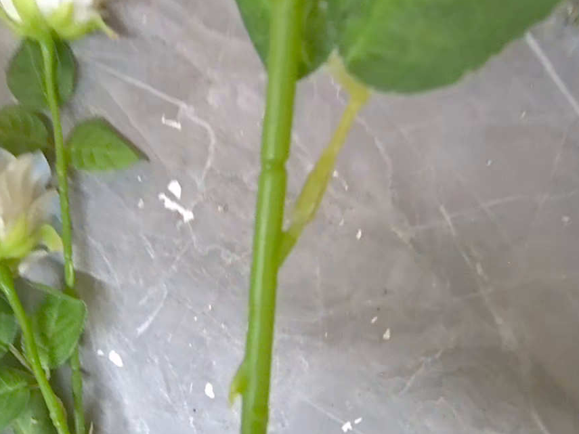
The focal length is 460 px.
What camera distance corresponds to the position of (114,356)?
0.790ft

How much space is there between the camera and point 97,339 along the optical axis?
0.242 m

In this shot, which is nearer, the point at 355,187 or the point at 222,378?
the point at 222,378

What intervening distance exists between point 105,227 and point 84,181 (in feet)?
0.100

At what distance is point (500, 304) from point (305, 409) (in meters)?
0.116

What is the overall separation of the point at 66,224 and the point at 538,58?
290 mm

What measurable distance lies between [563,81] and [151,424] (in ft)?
0.969

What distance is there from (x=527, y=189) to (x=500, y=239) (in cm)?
3.1

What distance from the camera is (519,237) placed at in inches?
10.45

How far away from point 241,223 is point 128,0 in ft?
0.519

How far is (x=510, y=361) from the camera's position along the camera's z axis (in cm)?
25.0

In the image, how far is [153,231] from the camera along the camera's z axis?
0.257m

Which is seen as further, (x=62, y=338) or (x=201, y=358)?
(x=201, y=358)

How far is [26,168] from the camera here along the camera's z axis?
0.233 metres

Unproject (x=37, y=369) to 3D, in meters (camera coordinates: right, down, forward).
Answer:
(-0.121, 0.068, 0.205)

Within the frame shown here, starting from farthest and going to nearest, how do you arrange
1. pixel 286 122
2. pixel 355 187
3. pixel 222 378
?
pixel 355 187 → pixel 222 378 → pixel 286 122

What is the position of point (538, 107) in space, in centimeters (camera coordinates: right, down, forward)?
(14.1, -5.9, 28.3)

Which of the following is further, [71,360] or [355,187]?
[355,187]

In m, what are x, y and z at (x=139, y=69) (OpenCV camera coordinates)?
(-0.095, -0.086, 0.280)

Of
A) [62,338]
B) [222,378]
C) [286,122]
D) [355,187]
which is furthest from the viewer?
[355,187]

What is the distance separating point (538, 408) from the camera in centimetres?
24.6

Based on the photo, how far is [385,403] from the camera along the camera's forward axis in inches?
9.54

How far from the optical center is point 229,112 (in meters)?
0.276
